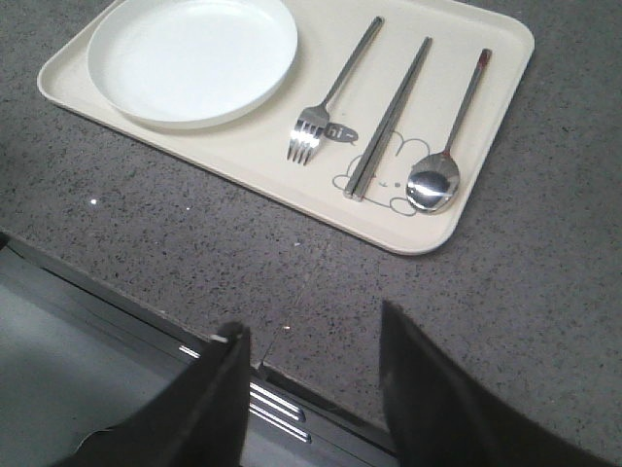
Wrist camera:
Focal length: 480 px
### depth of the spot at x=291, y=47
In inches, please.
about 16.5 inches

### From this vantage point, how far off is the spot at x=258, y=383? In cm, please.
about 31.8 centimeters

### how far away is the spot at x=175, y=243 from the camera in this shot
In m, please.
about 0.346 meters

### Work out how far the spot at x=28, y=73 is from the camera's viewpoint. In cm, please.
about 44.0 centimeters

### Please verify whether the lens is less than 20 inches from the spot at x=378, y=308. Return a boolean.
true

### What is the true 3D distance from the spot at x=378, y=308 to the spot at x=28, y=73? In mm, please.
about 378 millimeters

